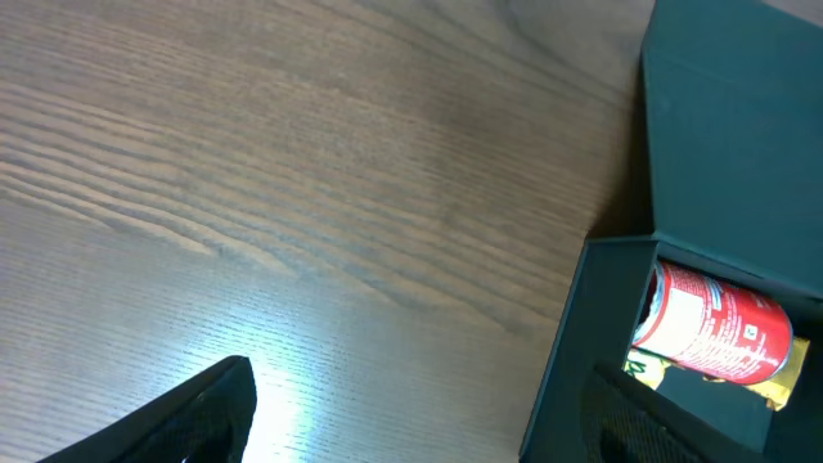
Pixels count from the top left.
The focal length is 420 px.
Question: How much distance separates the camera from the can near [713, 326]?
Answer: Roughly 10.3 inches.

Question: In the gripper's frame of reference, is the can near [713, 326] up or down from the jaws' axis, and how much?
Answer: It's 3.8 inches down in the gripper's frame.

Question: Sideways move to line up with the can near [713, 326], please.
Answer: Approximately 7.5 inches to the right.

